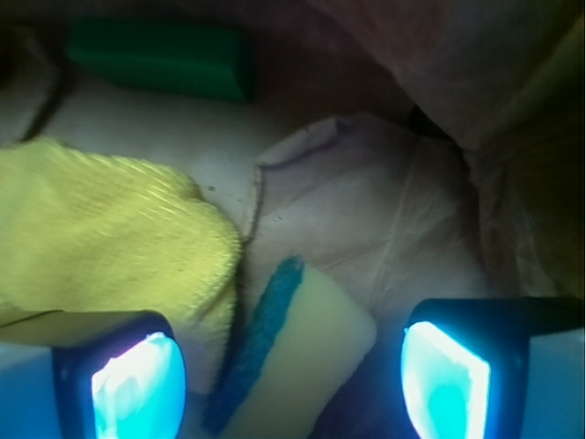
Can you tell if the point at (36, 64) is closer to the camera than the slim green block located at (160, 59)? no
